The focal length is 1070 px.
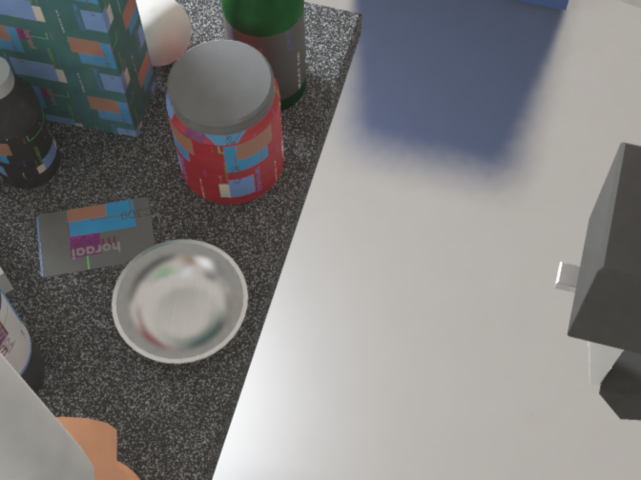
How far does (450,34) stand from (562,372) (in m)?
0.692

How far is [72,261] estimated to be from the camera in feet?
2.583

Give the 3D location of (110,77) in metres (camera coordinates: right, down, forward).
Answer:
(-0.153, -0.118, 0.772)

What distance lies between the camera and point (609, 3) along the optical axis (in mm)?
2050

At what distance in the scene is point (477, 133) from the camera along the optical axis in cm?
191.2

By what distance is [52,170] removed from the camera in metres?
0.818

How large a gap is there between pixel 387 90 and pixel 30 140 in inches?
49.20

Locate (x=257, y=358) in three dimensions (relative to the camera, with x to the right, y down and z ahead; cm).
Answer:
(-10.2, 19.1, 171.3)

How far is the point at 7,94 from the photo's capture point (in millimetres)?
734

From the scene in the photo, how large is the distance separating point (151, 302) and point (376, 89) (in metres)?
1.255

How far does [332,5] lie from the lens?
205.2 cm

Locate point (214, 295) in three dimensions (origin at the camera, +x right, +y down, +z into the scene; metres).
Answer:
(-0.077, 0.040, 0.770)

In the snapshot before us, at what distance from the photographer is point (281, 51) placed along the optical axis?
2.575ft

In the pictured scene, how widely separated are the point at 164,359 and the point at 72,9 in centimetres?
24.5

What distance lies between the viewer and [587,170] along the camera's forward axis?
187.5cm

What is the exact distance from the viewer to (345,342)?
172.5cm
